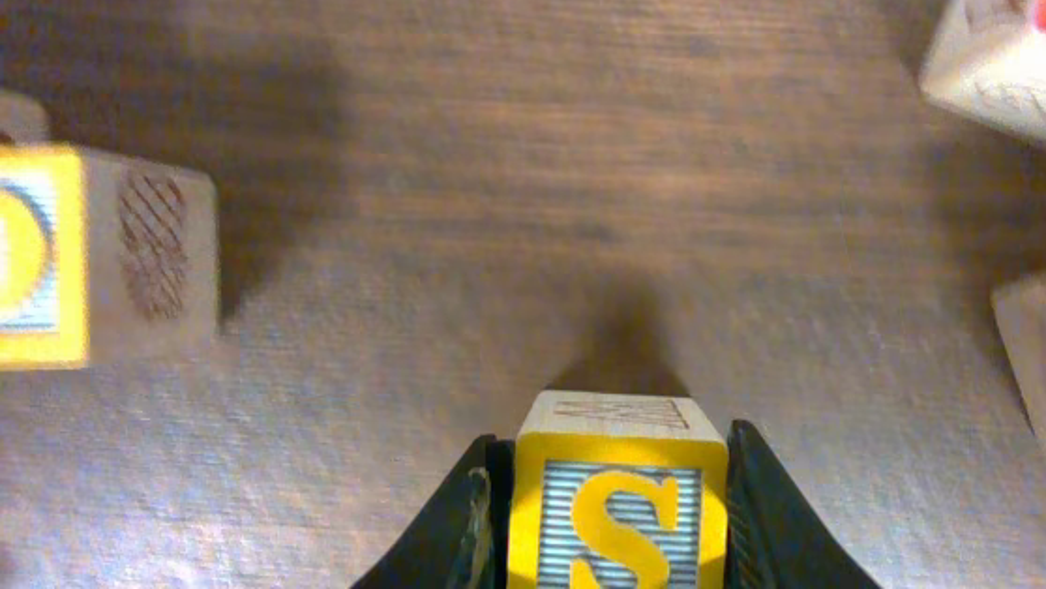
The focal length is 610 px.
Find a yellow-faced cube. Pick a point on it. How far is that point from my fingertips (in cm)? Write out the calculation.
Where the fingertips would meet: at (593, 468), depth: about 9.5 cm
Yellow-faced cube: at (619, 522), depth: about 7.5 cm
Forward = object depth - fingertip depth = 7.5 - 9.5 = -2.0 cm
Right of the fingertips: about 0.3 cm
Down from the fingertips: about 0.0 cm
Total distance = sqrt(forward^2 + right^2 + down^2) = sqrt((-2.0)^2 + 0.3^2 + 0.0^2) = 2.0 cm
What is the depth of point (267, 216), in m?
0.115
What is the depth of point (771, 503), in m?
0.068
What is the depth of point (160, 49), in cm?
11.6
